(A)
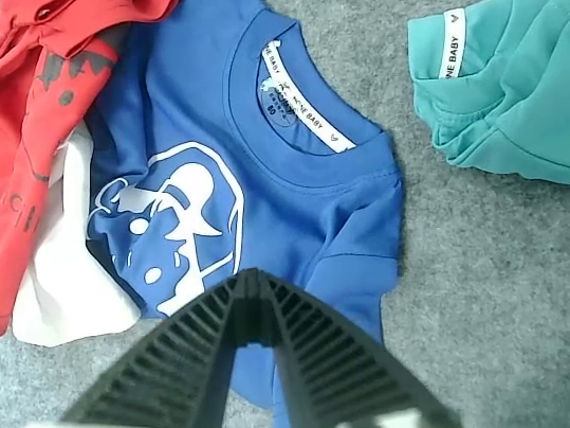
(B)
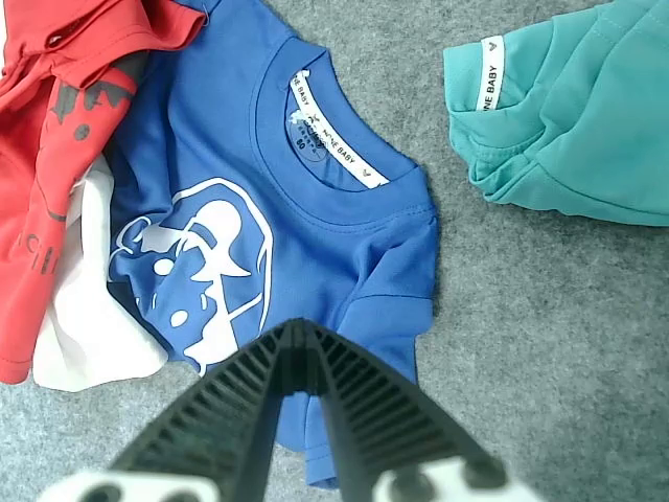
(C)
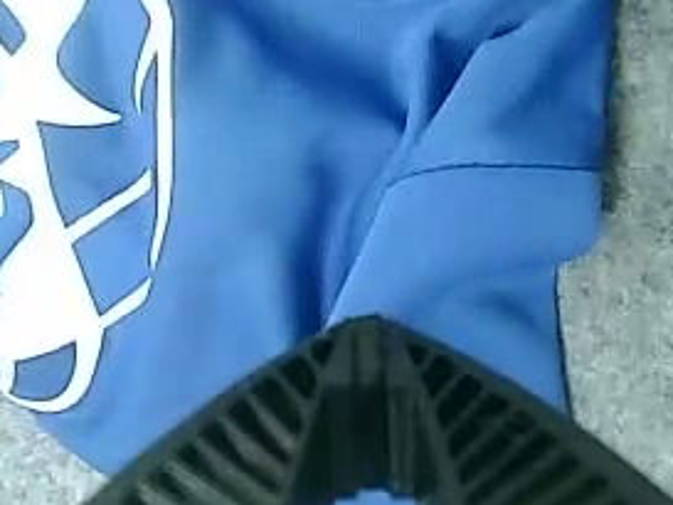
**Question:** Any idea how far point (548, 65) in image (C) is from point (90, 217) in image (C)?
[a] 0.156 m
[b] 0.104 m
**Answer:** [b] 0.104 m

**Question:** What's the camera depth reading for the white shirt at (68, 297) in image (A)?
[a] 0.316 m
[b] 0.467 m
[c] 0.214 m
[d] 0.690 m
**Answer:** [a] 0.316 m

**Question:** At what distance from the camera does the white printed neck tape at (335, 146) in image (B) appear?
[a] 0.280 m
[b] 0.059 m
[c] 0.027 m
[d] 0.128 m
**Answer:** [a] 0.280 m

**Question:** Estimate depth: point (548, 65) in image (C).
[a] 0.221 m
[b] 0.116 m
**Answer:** [a] 0.221 m

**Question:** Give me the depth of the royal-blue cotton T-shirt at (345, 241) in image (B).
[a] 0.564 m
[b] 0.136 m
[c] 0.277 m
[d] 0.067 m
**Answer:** [c] 0.277 m

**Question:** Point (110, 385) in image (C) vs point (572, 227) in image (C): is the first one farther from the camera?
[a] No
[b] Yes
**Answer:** [b] Yes

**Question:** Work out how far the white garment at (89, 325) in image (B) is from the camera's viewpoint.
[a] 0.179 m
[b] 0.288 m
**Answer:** [b] 0.288 m

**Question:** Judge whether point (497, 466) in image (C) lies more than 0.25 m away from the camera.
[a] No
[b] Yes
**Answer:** [a] No

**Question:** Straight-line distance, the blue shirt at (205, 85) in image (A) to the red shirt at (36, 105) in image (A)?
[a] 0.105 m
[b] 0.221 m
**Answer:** [a] 0.105 m

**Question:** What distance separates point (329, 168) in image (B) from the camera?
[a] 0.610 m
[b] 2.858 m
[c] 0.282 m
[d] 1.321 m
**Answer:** [c] 0.282 m

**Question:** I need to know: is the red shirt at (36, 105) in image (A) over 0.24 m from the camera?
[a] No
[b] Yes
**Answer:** [b] Yes

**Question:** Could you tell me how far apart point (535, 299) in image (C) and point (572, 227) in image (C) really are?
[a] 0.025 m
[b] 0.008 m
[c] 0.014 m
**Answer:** [a] 0.025 m

